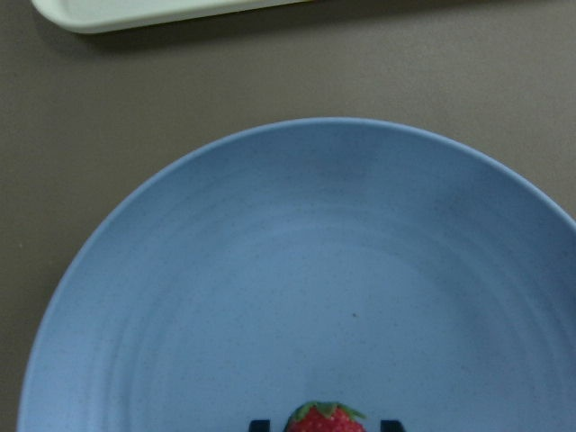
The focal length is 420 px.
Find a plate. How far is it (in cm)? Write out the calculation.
Pixel: (361, 263)
Edges: (297, 121), (297, 405)
Span in pixels = 405 - 121 = 284 px
Real span ≈ 11.4 cm
Depth = focal length × real span / span in pixels = 420 × 11.4 / 284 = 16.9 cm
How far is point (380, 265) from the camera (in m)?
0.176
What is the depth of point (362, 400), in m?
0.168
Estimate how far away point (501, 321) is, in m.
0.165
